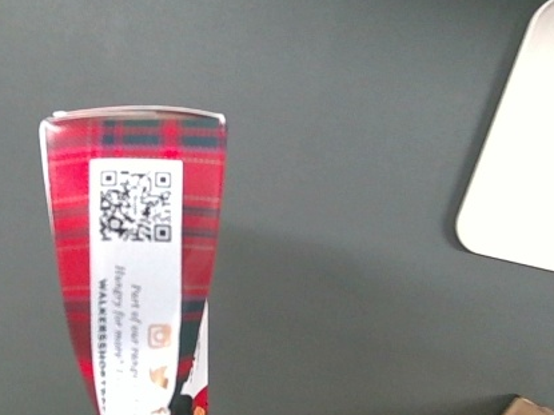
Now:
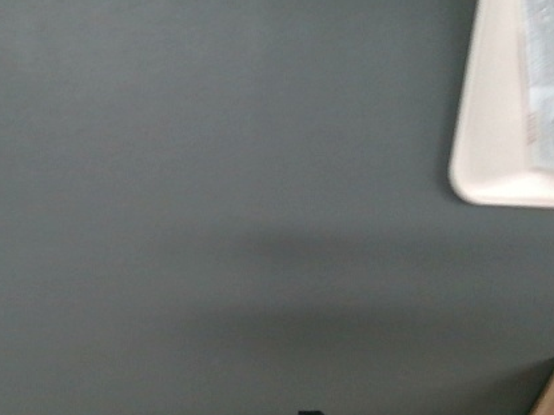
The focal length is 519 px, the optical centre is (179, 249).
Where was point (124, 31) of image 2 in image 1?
[203, 48]
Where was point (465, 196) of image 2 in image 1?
[464, 244]
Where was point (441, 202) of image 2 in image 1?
[445, 246]
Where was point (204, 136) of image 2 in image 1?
[254, 152]
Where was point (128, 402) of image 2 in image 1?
hidden
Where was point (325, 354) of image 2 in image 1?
[319, 360]
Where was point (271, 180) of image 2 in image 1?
[304, 201]
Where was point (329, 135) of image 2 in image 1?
[361, 171]
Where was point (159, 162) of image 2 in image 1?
hidden
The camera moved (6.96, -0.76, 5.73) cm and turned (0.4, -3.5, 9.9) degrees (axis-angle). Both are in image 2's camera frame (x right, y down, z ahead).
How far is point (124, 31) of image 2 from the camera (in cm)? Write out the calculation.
Match in image 1: (203, 48)
Lens distortion: small
Without the rotation = (203, 48) rotated by (-0.4, 3.5, -9.9) degrees = (200, 48)
Disparity in x = 200 - 124 = 76 px
Pixels from centre = 200 - 179 = 21 px
Depth = (focal length · move right - pixels from centre · move ahead) / disparity = (519 · 6.96 - 21 · 5.73) / 76 = (3612.24 - 120.33) / 76 = 3491.91 / 76 = 45.9 cm
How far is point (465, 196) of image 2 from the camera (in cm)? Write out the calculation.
Match in image 1: (464, 244)
Lens distortion: small
Without the rotation = (464, 244) rotated by (-0.4, 3.5, -9.9) degrees = (501, 194)
Disparity in x = 501 - 465 = 36 px
Pixels from centre = 501 - 179 = 322 px
Depth = (focal length · move right - pixels from centre · move ahead) / disparity = (519 · 6.96 - 322 · 5.73) / 36 = (3612.24 - 1845.06) / 36 = 1767.18 / 36 = 49.1 cm
